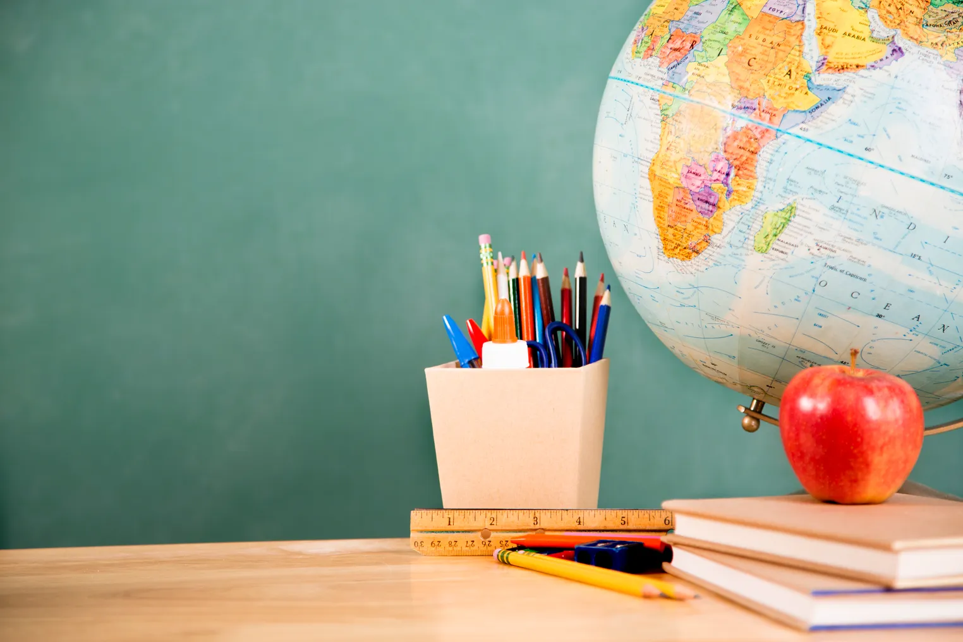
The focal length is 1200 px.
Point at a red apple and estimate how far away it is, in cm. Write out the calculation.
Position in the image: (850, 432)
Edge pixels: (787, 388), (908, 471)
Span in pixels = √((908 - 787)² + (471 - 388)²) = 147 px
Physical span ≈ 7.6 cm
Distance = focal length · physical span / span in pixels = 1200 · 7.6 / 147 = 62.0 cm
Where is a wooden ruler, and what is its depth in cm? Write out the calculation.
Position in the image: (540, 520)
Edge pixels: (411, 520), (671, 520)
Span in pixels = 671 - 411 = 260 px
Physical span ≈ 15.4 cm
Distance = focal length · physical span / span in pixels = 1200 · 15.4 / 260 = 71.1 cm
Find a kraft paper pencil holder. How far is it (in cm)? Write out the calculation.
Position in the image: (519, 436)
Edge pixels: (433, 430), (602, 438)
Span in pixels = √((602 - 433)² + (438 - 430)²) = 169 px
Physical span ≈ 10.3 cm
Distance = focal length · physical span / span in pixels = 1200 · 10.3 / 169 = 73.1 cm
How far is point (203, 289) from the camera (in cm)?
94.8
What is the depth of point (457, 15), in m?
0.96
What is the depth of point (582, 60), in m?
0.97
